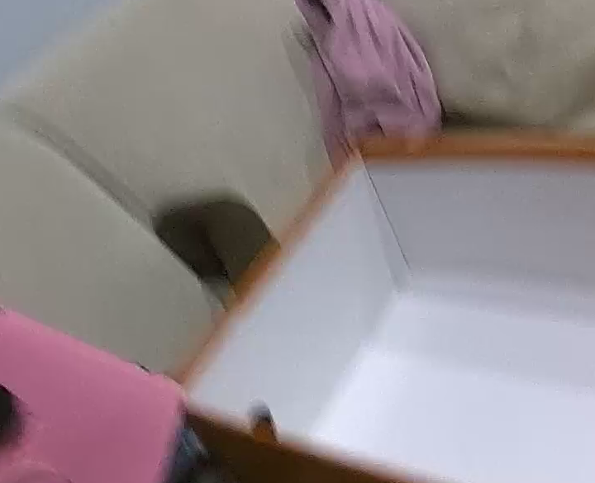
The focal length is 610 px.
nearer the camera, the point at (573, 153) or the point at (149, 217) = point at (573, 153)
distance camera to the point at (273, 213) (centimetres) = 57.3
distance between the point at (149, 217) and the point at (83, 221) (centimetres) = 5.8
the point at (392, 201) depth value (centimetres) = 41.0
